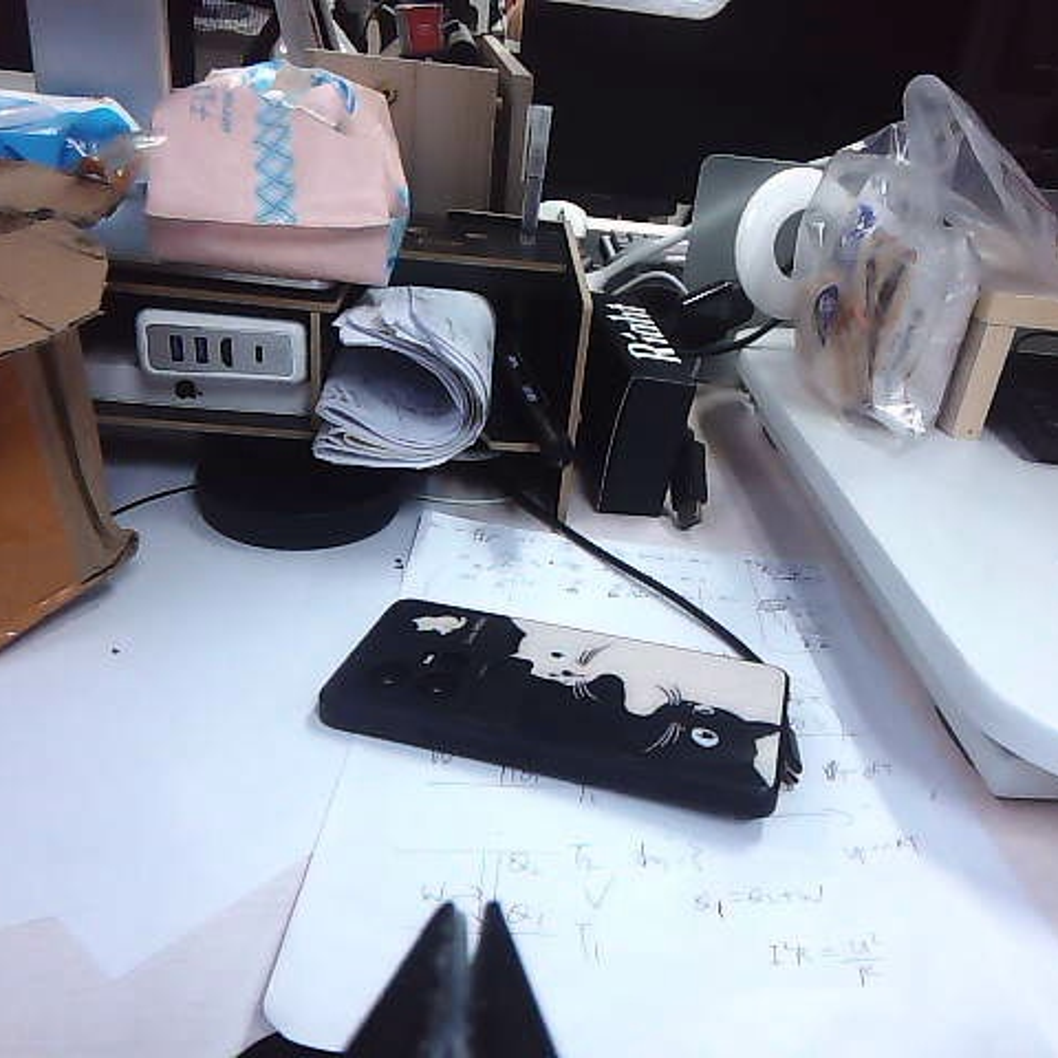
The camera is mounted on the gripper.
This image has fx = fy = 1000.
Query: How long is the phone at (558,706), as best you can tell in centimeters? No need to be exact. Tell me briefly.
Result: It measures roughly 17 centimeters.
